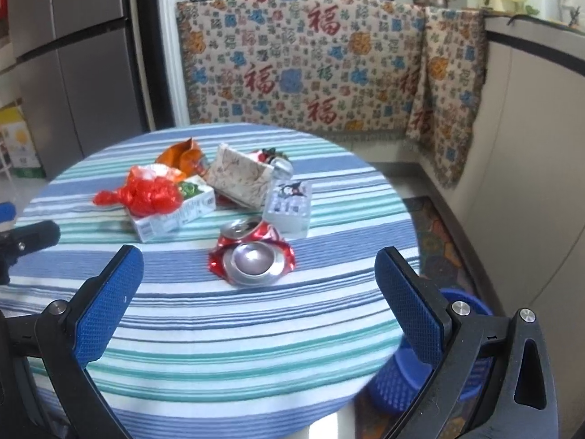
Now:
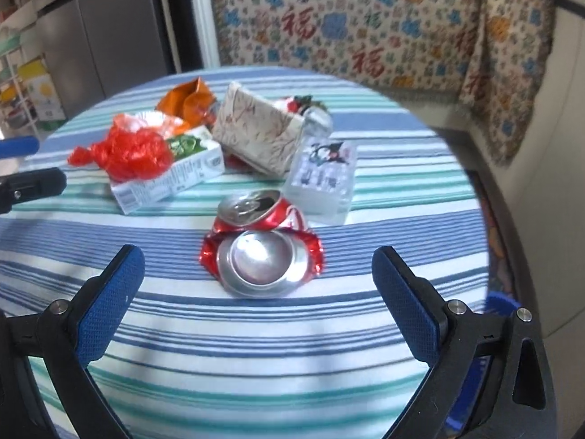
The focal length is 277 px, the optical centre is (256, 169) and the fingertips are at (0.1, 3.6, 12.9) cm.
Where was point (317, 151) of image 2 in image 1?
[283, 189]
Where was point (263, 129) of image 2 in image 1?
[244, 176]
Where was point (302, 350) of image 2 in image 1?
[288, 316]
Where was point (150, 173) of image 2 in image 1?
[168, 209]
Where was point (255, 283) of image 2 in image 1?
[251, 274]
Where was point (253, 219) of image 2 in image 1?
[246, 234]
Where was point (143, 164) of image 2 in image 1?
[164, 202]
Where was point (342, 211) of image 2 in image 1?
[304, 229]
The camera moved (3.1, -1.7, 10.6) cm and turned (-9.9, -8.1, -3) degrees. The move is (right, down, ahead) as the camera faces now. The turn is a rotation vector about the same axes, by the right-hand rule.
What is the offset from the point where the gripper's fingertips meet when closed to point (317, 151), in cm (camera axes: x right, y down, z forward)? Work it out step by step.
Same point in image 1: (283, 189)
Lens distortion: small
Without the rotation = (283, 189) rotated by (9.9, 8.1, 3) degrees = (324, 143)
Shift in y = 143 − 151 = -8 px, too small to triangulate
Estimated depth ≈ 26.8 cm
Right of the camera = (x − centre x) × depth / focal length = (317 − 256) × 26.8 / 277 = 5.9 cm
Down from the camera = (y − centre y) × depth / focal length = (151 − 169) × 26.8 / 277 = -1.7 cm
From the fingertips = (right, down, depth) − fingertips = (5.9, -1.7, 26.8) − (0.1, 3.6, 12.9) = (5.8, -5.3, 13.9) cm
Is that point where the fingertips would close? no
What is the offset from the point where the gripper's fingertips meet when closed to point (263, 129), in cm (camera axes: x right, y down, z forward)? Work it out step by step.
Same point in image 1: (244, 176)
Lens distortion: small
Without the rotation = (244, 176) rotated by (9.9, 8.1, 3) degrees = (284, 128)
Shift in x = 284 − 263 = 21 px
Pixels from centre = 284 − 256 = 28 px
Depth = (focal length × move right − pixels from centre × move ahead) / shift = (277 × 3.1 − 28 × 10.6) / 21 = (858.7 − 296.8) / 21 = 561.9 / 21 = 26.8 cm
Right of the camera = (x − centre x) × depth / focal length = (263 − 256) × 26.8 / 277 = 0.7 cm
Down from the camera = (y − centre y) × depth / focal length = (129 − 169) × 26.8 / 277 = -3.9 cm
From the fingertips = (right, down, depth) − fingertips = (0.7, -3.9, 26.8) − (0.1, 3.6, 12.9) = (0.6, -7.5, 13.9) cm
Is that point where the fingertips would close? no
